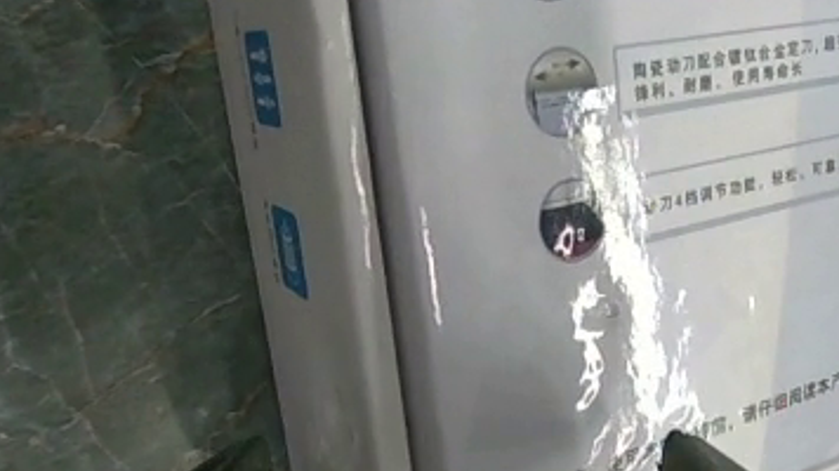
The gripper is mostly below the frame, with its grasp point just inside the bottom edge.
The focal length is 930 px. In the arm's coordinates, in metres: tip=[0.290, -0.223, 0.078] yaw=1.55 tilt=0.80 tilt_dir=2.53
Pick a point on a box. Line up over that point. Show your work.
Box: at (694, 104)
Where the gripper would land: (465, 460)
Offset right in the image ≈ 0.047 m
Offset up in the image ≈ 0.056 m
Image right, in the arm's axes = (cos(yaw), sin(yaw)) = (cos(1.55), sin(1.55)) = (0.021, 1.000)
Image up, in the arm's axes = (-sin(yaw), cos(yaw)) = (-1.000, 0.021)
Move = offset right × image right + offset up × image up = 0.047 × (0.021, 1.000) + 0.056 × (-1.000, 0.021) = (-0.055, 0.048) m
New position = tip + move = (0.290, -0.223) + (-0.055, 0.048) = (0.235, -0.175) m
Length of the move = √((-0.055)² + 0.048²) = 0.073 m
Already lined up (within 0.02 m)? 0.073 ≥ 0.02, so no
